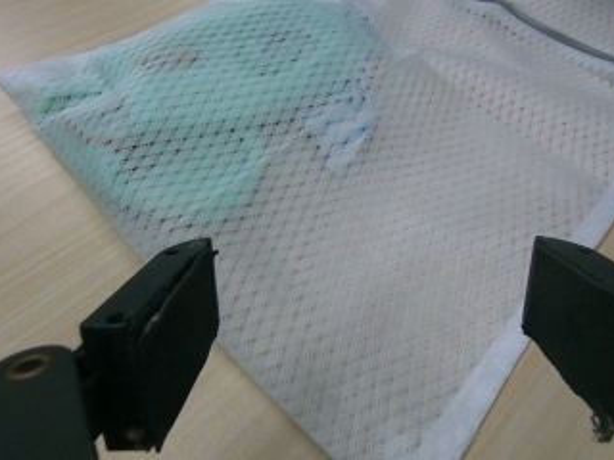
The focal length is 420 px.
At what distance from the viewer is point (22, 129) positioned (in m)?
0.23

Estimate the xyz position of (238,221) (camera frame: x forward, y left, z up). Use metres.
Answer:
(0.193, 0.031, 0.004)

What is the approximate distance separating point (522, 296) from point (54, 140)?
0.23 metres

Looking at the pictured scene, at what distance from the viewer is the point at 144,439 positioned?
2.74 inches

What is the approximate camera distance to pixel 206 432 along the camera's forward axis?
0.15m

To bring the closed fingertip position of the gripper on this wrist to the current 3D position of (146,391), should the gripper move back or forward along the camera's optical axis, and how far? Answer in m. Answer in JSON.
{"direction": "back", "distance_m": 0.043}

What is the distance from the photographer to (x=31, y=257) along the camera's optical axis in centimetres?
18.6

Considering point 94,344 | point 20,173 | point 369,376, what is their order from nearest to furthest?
point 94,344, point 369,376, point 20,173

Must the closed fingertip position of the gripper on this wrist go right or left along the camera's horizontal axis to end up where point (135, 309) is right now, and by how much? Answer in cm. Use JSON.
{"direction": "left", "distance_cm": 4.7}

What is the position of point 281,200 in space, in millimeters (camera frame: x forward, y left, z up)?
(201, 12, 14)

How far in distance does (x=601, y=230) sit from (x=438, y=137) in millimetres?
95

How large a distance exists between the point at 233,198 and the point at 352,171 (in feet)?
0.20

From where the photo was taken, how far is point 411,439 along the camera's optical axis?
14.7cm

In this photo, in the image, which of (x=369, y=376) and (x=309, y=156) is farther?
(x=309, y=156)

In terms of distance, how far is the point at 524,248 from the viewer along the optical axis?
188 millimetres

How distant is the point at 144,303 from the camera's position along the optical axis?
72 millimetres

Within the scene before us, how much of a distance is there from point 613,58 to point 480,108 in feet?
0.40

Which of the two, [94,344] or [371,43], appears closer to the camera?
[94,344]

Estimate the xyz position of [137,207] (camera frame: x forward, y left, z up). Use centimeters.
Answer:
(19.4, 7.6, 1.0)

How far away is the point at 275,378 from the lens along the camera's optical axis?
0.520ft

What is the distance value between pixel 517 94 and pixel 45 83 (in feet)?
0.89

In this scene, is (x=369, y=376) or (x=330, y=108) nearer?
(x=369, y=376)

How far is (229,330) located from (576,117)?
0.763 feet

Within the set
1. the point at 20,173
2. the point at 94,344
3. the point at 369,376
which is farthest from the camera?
the point at 20,173

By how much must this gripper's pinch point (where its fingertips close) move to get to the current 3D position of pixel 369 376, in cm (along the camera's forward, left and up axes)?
(4.8, -0.5, -5.0)

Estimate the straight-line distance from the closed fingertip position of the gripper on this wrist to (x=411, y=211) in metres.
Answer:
0.10

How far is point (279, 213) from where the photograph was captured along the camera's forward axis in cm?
19.7
